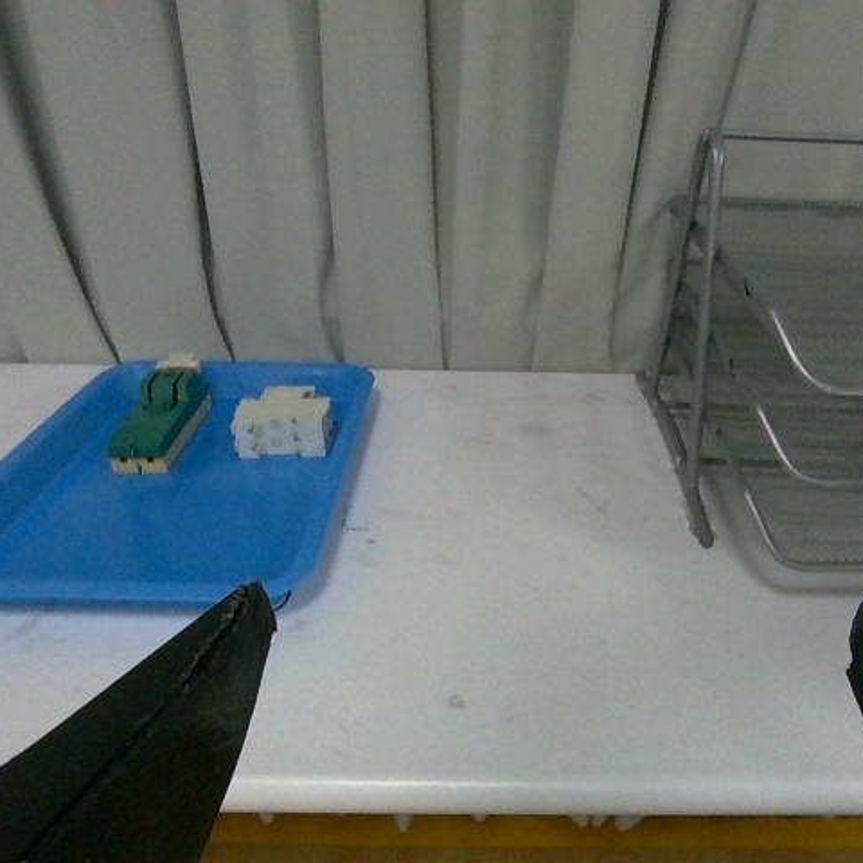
<question>The white component seen at [288, 421] width?
[A] 122 millimeters
[B] 82 millimeters</question>
<answer>[B]</answer>
